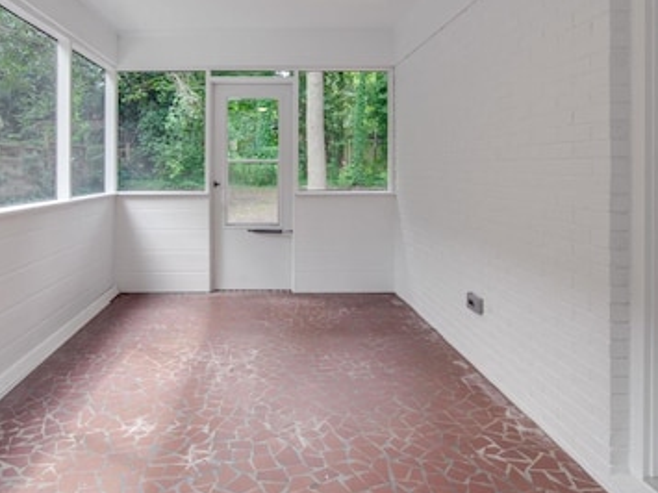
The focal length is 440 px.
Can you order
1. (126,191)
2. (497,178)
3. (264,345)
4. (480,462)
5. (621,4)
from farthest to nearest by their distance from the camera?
(126,191) > (264,345) > (497,178) > (480,462) > (621,4)

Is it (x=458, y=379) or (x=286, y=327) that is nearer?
(x=458, y=379)

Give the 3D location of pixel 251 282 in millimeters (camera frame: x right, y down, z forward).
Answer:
(-865, 331, 4663)

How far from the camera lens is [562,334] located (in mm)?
2225

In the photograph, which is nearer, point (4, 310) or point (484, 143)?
point (4, 310)

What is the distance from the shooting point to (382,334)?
356 centimetres

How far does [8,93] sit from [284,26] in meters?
2.57

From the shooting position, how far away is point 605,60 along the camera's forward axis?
5.83ft

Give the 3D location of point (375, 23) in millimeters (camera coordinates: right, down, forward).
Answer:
(413, -2149, 4007)

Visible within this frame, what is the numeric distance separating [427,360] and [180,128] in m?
3.06

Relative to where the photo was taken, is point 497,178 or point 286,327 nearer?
point 497,178

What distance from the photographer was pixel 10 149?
240 cm

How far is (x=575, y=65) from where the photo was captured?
6.36ft

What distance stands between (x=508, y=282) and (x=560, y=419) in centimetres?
66

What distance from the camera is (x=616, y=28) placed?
1.74 m

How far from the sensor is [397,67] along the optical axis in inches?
166

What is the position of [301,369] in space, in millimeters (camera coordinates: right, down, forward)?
(-214, 718, 2893)

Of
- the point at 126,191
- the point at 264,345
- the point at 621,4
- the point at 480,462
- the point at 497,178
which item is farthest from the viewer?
the point at 126,191

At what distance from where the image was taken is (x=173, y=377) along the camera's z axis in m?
2.68

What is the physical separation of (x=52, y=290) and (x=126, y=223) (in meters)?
1.40

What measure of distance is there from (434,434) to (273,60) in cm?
342

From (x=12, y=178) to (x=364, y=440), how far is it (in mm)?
2464

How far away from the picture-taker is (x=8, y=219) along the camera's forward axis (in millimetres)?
2290
